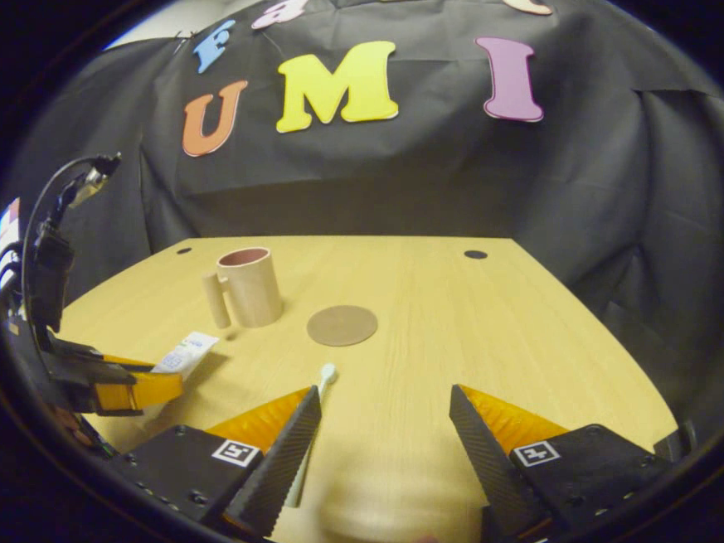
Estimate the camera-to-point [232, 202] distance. 80.7 cm.
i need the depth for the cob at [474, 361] Cob not found.
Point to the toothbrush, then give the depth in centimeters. [329, 373], 26.1 cm
